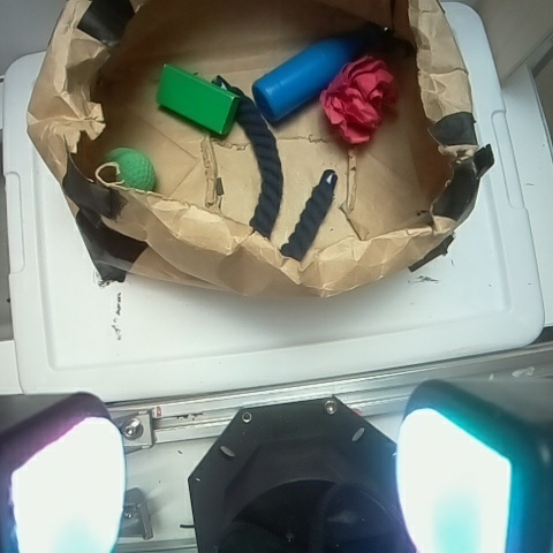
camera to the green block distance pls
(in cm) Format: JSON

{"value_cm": 28.9}

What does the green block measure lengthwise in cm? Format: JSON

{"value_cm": 6.5}

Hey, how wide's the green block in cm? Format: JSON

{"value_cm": 3.1}

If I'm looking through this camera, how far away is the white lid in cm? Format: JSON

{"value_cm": 30.1}

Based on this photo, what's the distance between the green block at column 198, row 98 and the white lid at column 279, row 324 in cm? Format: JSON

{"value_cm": 18.6}

